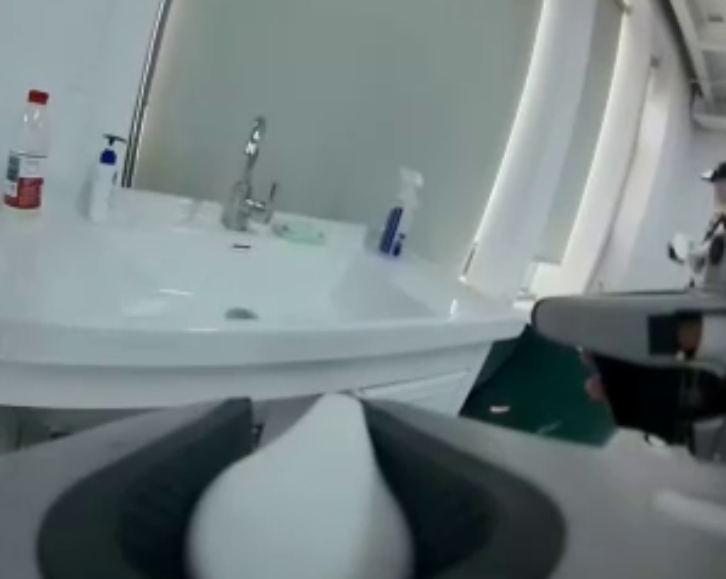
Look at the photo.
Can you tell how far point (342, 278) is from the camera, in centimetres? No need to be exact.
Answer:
In this image, the depth of point (342, 278) is roughly 73 cm.
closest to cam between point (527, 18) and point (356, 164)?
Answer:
Comparing how far point (527, 18) and point (356, 164) are from the camera, the nearer is point (356, 164).
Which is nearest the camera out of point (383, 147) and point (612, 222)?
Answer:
The nearer to the camera, of point (383, 147) and point (612, 222), is point (383, 147).
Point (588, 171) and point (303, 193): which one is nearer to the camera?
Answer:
Of point (588, 171) and point (303, 193), the one in front from the camera's view is point (303, 193).
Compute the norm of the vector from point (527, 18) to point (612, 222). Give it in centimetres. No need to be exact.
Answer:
A string stretched from point (527, 18) to point (612, 222) would measure 167 cm.
